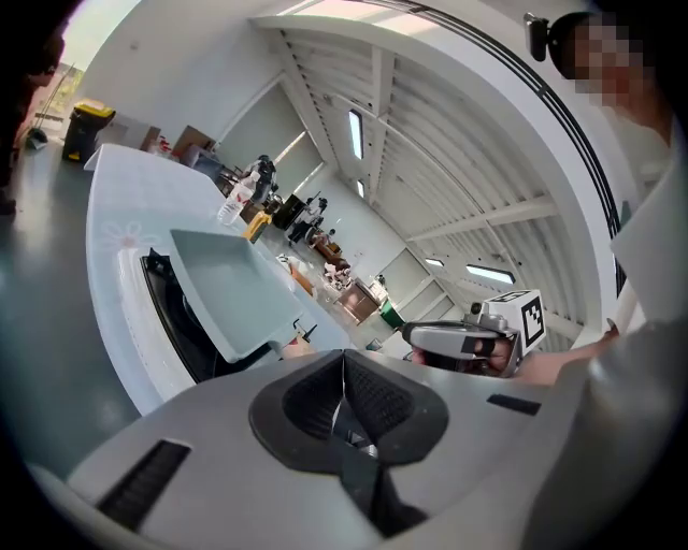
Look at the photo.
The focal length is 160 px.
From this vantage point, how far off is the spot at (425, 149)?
178 centimetres.
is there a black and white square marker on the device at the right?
yep, there's a blocky black and white pattern on its white box.
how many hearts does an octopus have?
an octopus has three hearts.
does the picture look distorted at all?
yeah, it's got a strong fisheye bend with dark corners.
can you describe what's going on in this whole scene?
it's a fisheye view of a big room with a ribbed, sloped-looking ceiling and a pale table holding a grey tray and a clear bottle. a gripper fills the bottom of the view, and someone on the right is holding another device with a black and white marker on it. there's a bunch of clutter and equipment further back.
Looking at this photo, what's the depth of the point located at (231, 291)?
23 centimetres.
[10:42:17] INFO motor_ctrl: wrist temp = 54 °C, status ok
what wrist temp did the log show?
54 °c
